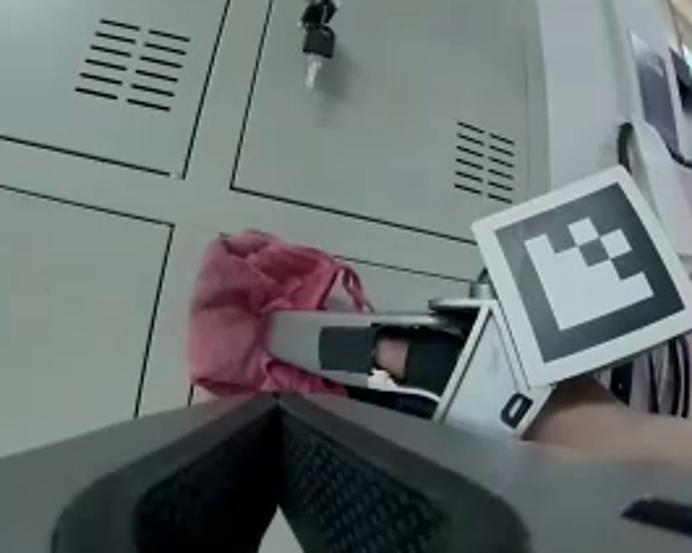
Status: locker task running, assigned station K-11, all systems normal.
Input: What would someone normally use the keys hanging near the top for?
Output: Locking and unlocking a locker
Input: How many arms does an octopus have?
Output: An octopus has eight arms.
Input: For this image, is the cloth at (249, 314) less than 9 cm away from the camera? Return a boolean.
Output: False
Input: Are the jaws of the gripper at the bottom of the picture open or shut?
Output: Closed, tips together
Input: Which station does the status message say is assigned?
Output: The assigned station is K-11.
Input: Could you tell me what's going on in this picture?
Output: A hand-held gripper device with a square black-and-white marker on it is holding a bunched-up pink cloth in front of pale grey-green metal lockers. Part of a person's arm shows at the right, and keys hang from one of the locker doors. The dark jaws of the camera's own gripper fill the bottom of the view.
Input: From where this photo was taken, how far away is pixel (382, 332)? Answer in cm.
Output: Pixel (382, 332) sits about 17.4 cm away.
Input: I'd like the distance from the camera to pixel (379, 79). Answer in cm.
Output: Roughly 28.8 cm from the viewpoint.
